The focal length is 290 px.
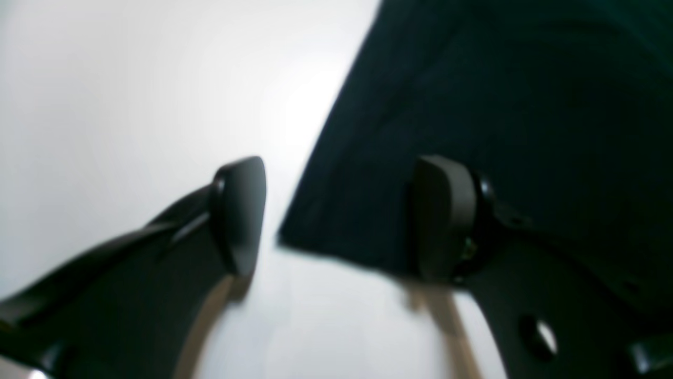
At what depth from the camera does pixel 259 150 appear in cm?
15.1

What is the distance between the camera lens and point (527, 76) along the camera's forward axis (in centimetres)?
17.5

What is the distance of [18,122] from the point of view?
149 millimetres

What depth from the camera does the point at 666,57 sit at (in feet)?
0.557

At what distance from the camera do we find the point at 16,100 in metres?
0.152

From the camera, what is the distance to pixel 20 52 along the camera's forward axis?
0.522 ft

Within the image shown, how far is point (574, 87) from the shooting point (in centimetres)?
17.1

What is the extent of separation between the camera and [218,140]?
15.1 centimetres
